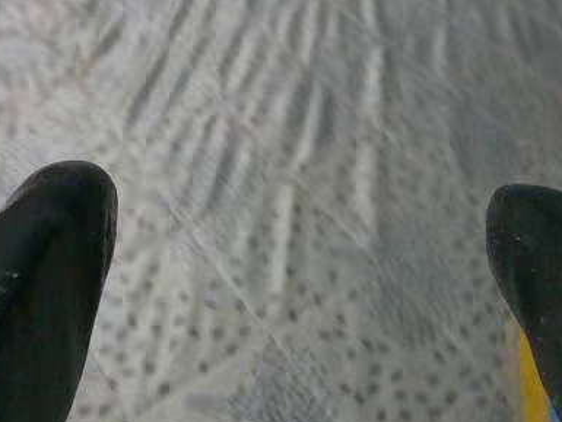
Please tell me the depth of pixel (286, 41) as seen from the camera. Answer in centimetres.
approximately 58.6 centimetres
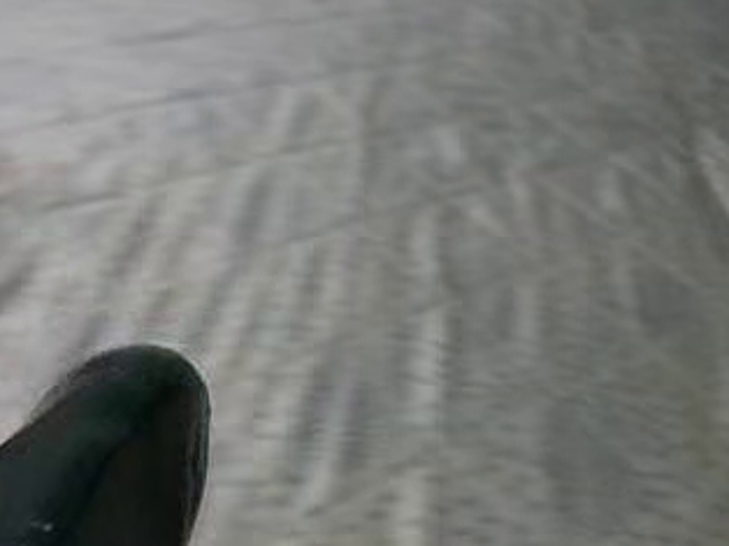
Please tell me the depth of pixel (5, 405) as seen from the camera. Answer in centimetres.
approximately 51.6 centimetres
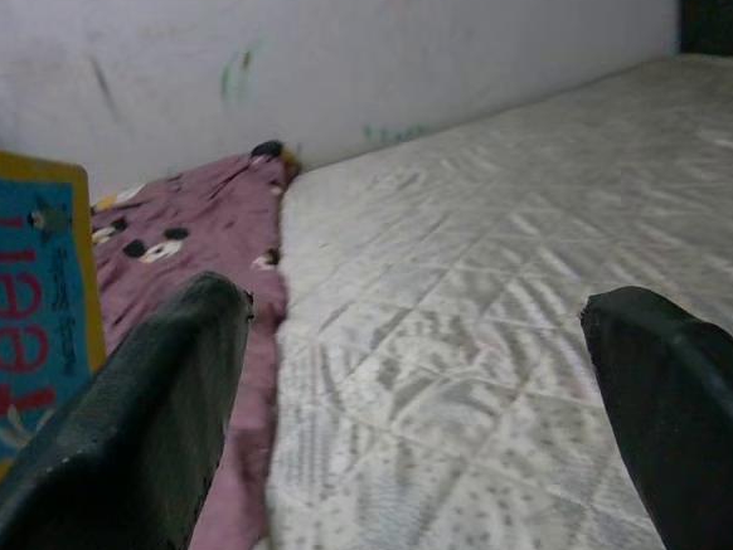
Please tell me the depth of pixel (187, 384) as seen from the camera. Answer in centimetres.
approximately 7.0 centimetres
